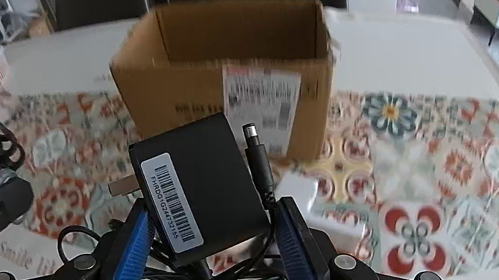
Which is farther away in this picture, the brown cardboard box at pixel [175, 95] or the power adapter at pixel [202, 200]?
The brown cardboard box.
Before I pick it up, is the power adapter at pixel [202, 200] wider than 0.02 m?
Yes.
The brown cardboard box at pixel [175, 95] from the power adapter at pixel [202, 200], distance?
22.3 cm.
